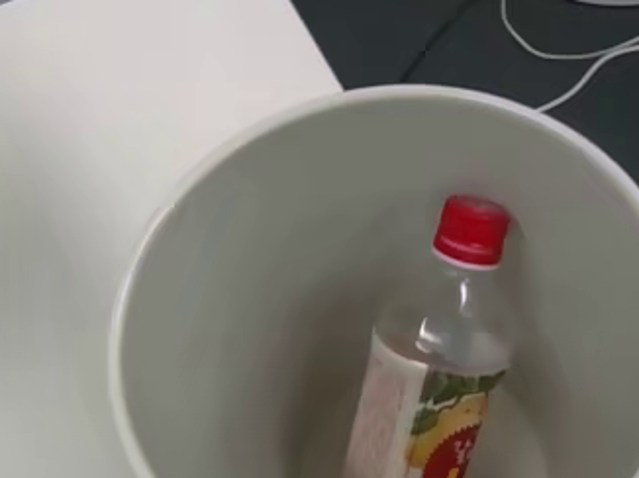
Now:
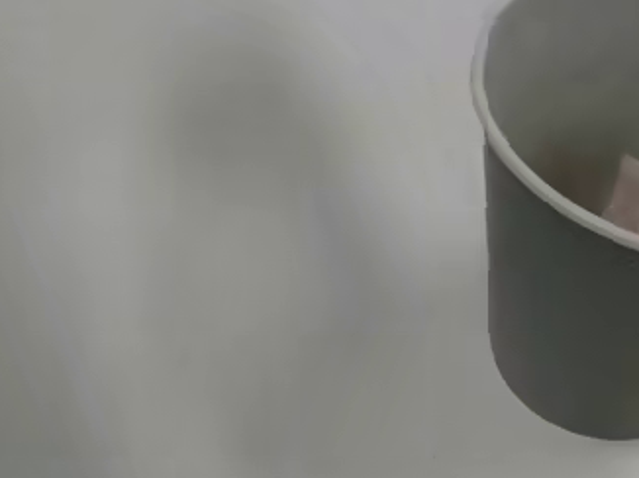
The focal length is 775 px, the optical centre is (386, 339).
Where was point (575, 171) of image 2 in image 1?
[345, 319]
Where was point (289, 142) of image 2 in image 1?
[61, 282]
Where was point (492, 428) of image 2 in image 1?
out of view
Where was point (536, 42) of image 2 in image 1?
[225, 240]
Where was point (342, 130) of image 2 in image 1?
[118, 257]
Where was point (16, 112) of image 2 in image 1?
out of view
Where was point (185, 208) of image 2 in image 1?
out of view
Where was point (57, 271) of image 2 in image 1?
out of view
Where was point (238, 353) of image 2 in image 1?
out of view
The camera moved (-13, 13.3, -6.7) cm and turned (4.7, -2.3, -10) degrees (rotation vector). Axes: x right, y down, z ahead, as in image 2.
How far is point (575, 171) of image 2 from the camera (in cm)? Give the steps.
In image 1: (345, 319)
Lens distortion: small
Without the rotation = (345, 319) rotated by (-4.7, 2.3, 10) degrees = (375, 378)
Disparity in y = 378 - 171 = 207 px
Pixels from centre = 378 - 339 = 39 px
Depth = (focal length * move down - pixels from centre * move ahead) / disparity = (775 * 13.3 - 39 * (-6.7)) / 207 = (10307.5 - (-261.3)) / 207 = 10568.8 / 207 = 51.1 cm
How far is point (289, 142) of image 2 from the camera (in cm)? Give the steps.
In image 1: (61, 282)
Lens distortion: small
Without the rotation = (61, 282) rotated by (-4.7, 2.3, 10) degrees = (107, 294)
Disparity in x = 107 - 289 = -182 px
Pixels from centre = 107 - 386 = -279 px
Depth = (focal length * move right - pixels from centre * move ahead) / disparity = (775 * (-13) - (-279) * (-6.7)) / (-182) = (-10075 - 1869.3) / (-182) = -11944.3 / (-182) = 65.6 cm
